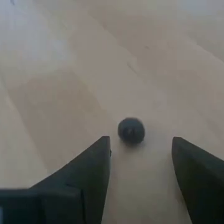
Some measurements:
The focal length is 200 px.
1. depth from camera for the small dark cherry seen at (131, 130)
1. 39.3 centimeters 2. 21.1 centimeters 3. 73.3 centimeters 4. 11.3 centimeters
4
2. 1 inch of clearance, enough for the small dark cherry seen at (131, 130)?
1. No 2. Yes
2
